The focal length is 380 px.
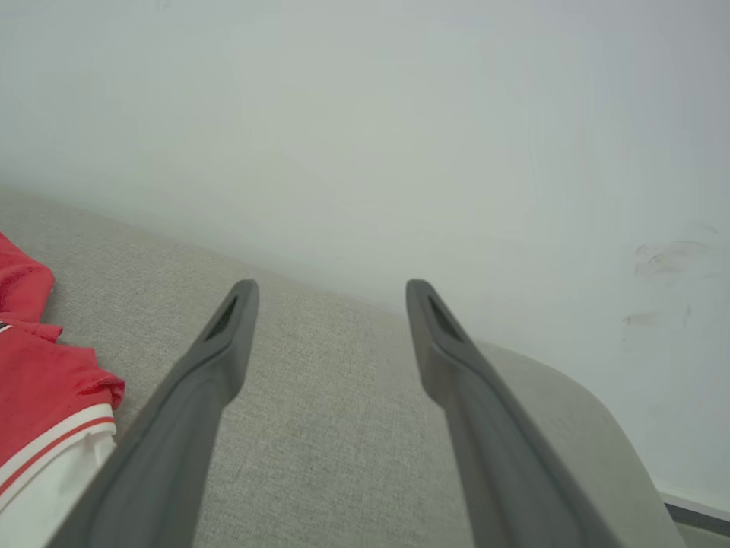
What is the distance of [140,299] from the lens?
1.019 feet

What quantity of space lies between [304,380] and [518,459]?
245 mm

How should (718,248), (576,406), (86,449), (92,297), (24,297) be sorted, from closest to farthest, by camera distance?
(86,449)
(24,297)
(92,297)
(576,406)
(718,248)

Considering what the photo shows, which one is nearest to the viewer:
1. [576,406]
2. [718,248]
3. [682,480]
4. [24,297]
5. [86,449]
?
[86,449]

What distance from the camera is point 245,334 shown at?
9.0 centimetres

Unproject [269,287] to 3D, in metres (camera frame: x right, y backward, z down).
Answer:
(-0.105, -0.401, 0.014)

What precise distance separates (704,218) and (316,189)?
50.4 centimetres

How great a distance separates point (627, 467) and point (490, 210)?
321 mm

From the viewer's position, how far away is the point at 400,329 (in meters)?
0.408

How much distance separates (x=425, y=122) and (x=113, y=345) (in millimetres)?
428

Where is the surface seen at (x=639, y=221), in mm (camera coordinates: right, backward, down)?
(353, -503, -67)

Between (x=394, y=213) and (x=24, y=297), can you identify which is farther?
(x=394, y=213)

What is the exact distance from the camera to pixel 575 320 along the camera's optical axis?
575mm

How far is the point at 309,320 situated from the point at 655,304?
1.626ft

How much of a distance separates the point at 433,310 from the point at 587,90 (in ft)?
1.582

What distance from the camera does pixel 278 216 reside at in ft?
1.854

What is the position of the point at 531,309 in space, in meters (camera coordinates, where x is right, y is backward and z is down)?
(0.247, -0.577, 0.052)

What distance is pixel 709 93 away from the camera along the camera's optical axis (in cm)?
43.3

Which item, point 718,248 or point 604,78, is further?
point 718,248

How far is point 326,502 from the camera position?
0.713 feet

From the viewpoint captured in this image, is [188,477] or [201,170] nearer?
[188,477]

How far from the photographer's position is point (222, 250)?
605 mm

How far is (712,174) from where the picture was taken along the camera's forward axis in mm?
468
